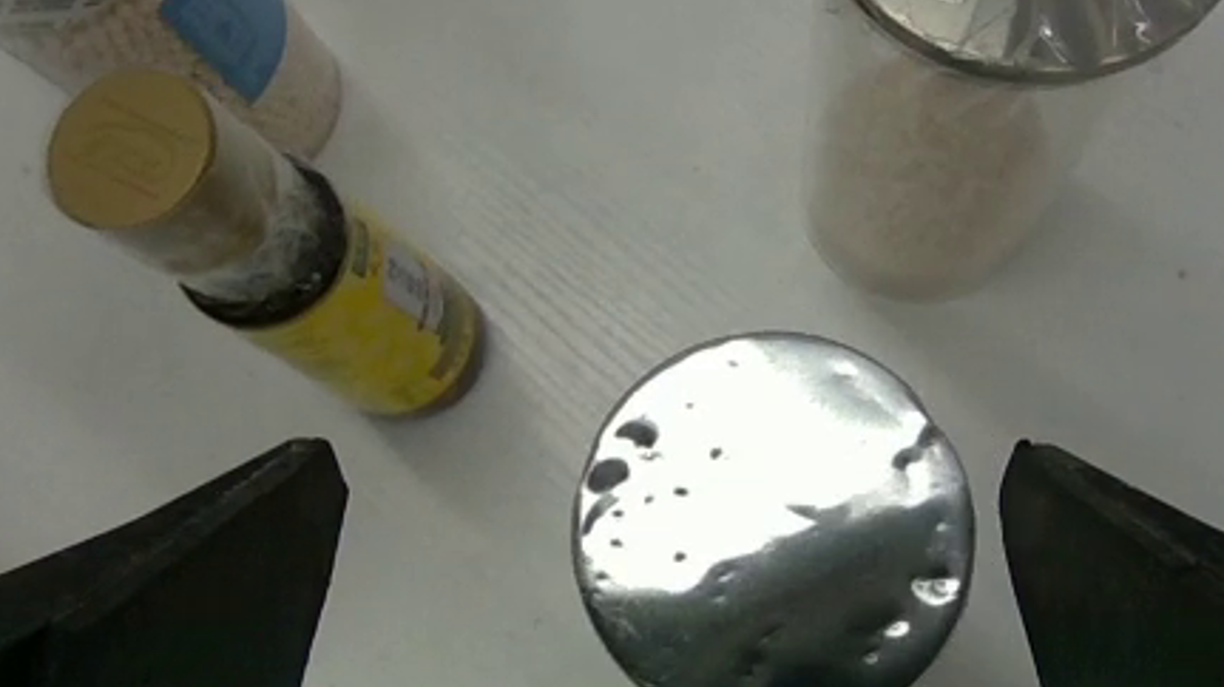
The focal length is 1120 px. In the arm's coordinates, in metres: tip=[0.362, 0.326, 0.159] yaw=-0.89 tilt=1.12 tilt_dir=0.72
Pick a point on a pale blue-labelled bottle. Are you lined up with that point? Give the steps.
Pale blue-labelled bottle: at (773, 532)
Spot straight below the gripper: (669, 473)
Offset right in the picture ≈ 0.014 m
Offset up in the picture ≈ -0.009 m
Picture right, in the arm's axes = (cos(yaw), sin(yaw)) = (cos(-0.89), sin(-0.89)) = (0.629, -0.777)
Picture up, in the arm's axes = (-sin(yaw), cos(yaw)) = (0.777, 0.629)
Move = offset right * picture right + offset up * picture up = 0.014 * (0.629, -0.777) + (-0.009) * (0.777, 0.629) = (0.002, -0.017) m
Goal = tip + move = (0.362, 0.326) + (0.002, -0.017) = (0.364, 0.309) m
Distance to move = sqrt(0.002^2 + (-0.017)^2) = 0.017 m
Lined up (within 0.02 m)? 0.017 < 0.02, so yes
